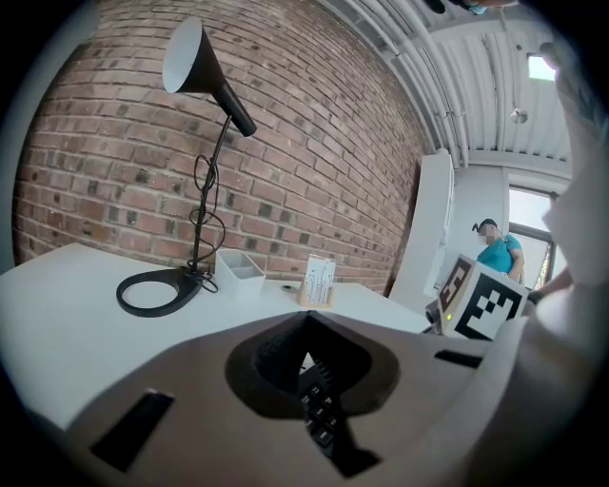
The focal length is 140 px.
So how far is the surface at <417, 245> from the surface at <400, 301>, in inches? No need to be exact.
18 in
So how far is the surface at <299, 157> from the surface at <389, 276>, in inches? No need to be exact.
47 in
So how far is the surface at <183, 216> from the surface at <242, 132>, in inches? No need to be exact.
11 in
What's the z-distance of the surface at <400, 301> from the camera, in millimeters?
971 mm
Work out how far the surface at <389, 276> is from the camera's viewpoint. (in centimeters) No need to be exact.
115 cm
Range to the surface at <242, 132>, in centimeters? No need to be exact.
31 cm
